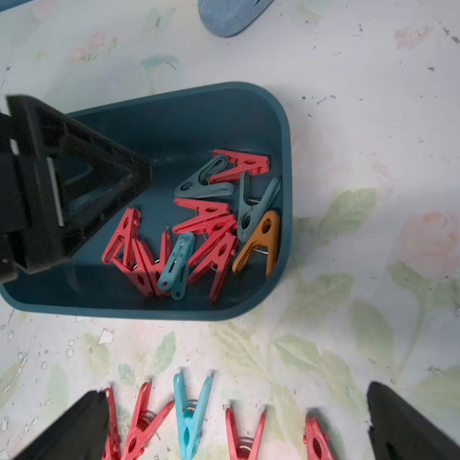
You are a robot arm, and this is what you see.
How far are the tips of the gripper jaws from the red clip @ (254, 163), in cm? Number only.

19.4

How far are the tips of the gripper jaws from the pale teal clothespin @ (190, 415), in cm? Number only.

14.3

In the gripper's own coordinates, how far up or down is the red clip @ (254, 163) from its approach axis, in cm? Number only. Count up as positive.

4.0

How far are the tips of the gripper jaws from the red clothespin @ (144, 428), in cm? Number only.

16.8

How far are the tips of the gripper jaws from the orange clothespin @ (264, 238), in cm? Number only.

13.9

